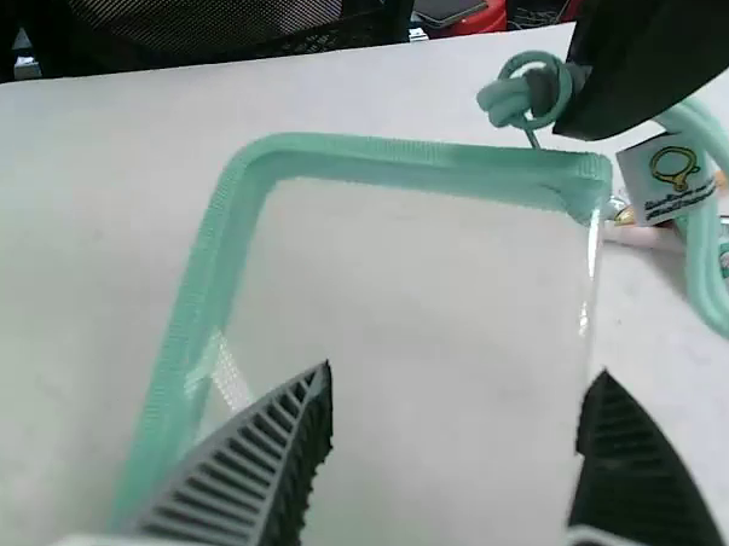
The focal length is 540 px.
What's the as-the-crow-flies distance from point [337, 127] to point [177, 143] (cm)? 10.9 centimetres
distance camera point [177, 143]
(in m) 0.368 metres
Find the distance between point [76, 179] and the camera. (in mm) 346 millimetres
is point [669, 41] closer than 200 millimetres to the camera yes
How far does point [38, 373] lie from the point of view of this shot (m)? 0.250 metres
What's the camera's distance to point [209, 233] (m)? 0.183 metres
